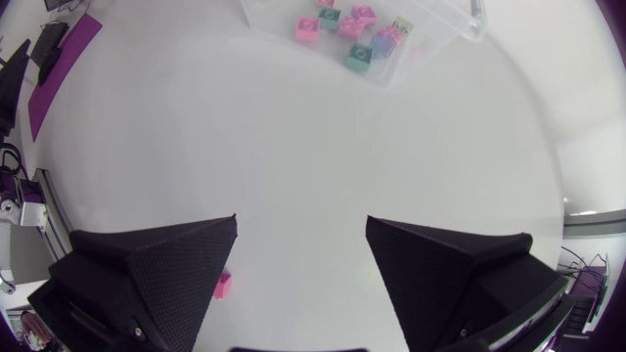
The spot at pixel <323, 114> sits 27 centimeters from the camera.
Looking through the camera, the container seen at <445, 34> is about 13 centimeters away.
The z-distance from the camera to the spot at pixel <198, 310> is 7 centimeters.
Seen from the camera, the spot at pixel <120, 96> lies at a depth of 26 centimeters.
